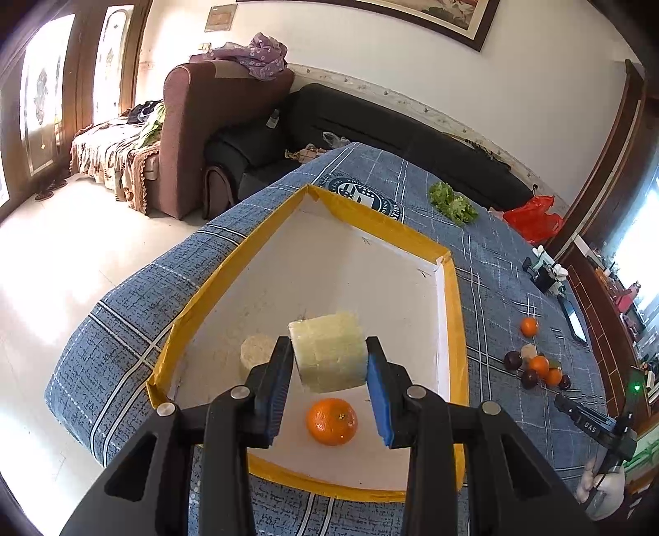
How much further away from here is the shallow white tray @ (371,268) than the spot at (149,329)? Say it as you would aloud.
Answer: one hundred forty-seven millimetres
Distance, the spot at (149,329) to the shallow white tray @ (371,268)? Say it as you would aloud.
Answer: two hundred fifty millimetres
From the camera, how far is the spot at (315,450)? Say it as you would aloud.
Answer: one hundred fifty millimetres
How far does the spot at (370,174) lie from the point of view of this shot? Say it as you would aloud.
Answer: five hundred thirty-six millimetres
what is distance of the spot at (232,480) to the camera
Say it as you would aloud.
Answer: forty-two millimetres
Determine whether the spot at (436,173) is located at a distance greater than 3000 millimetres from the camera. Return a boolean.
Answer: false
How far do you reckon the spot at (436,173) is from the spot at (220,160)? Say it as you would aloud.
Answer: one thousand two hundred thirty-eight millimetres
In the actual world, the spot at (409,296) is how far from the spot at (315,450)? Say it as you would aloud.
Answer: two hundred eight millimetres
